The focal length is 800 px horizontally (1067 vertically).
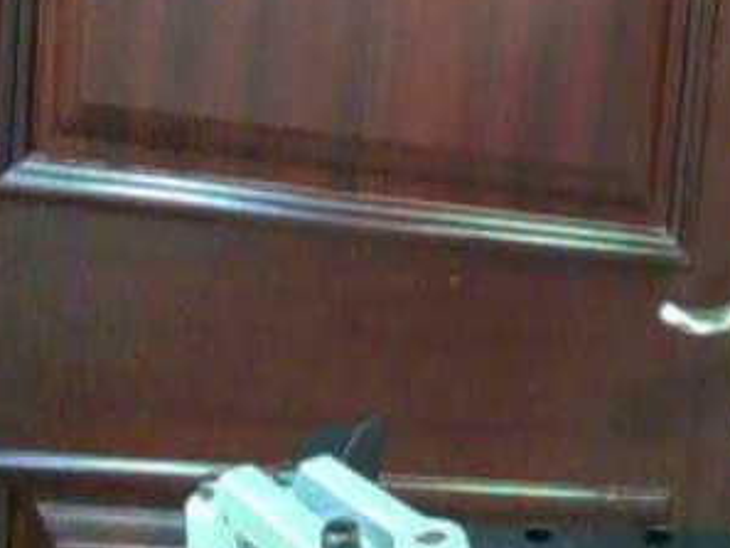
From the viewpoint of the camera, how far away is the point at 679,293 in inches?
20.15

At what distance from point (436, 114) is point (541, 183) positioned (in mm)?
76

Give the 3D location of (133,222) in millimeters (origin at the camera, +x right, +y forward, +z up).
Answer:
(-133, 520, 25)

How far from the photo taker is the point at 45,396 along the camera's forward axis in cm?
53.6

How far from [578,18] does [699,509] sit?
26.6 centimetres

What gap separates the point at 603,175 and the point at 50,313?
0.342m

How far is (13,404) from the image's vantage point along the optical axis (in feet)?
1.762

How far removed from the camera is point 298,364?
52.8 cm

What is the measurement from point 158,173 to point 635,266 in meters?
0.301

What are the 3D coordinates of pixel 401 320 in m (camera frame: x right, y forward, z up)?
(0.026, 0.522, -0.022)

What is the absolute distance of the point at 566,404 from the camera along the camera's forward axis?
1.720 feet

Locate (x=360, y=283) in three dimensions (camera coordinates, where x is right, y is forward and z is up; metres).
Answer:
(-0.001, 0.519, -0.004)

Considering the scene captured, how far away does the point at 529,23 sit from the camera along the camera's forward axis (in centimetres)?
49.5

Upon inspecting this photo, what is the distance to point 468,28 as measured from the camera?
49.8cm

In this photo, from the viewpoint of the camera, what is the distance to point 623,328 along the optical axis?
1.693ft

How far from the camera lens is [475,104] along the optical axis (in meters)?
0.503

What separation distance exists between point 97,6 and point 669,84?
1.160 feet

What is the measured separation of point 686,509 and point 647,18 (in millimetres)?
254
